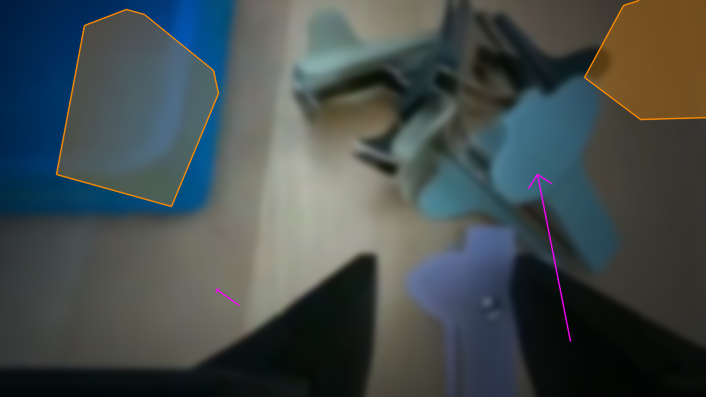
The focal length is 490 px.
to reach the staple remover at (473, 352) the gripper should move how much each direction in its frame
right 0.006 metres, then down 0.012 metres, then back 0.011 metres
